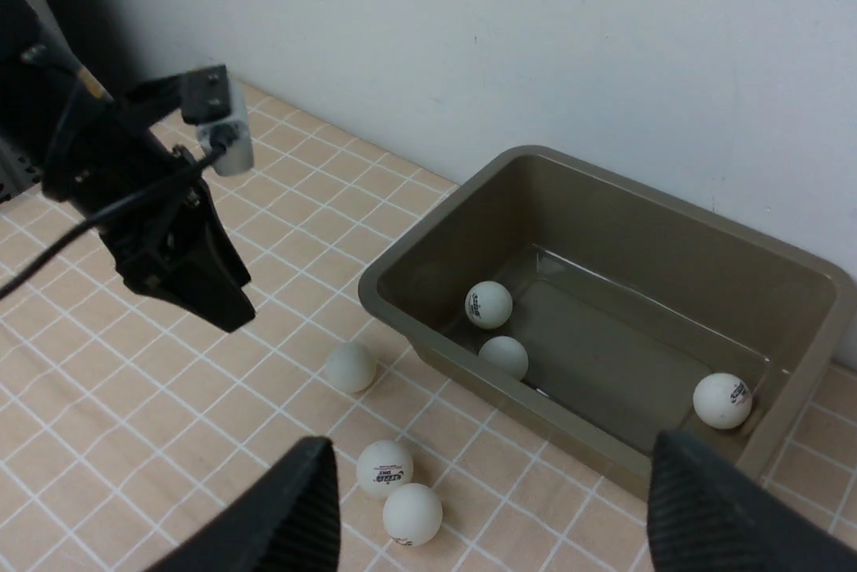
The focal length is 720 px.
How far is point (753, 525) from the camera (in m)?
0.085
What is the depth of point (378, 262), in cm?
55.2
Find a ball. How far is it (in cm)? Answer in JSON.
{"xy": [412, 509], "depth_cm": 47.2}
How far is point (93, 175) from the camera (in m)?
0.377
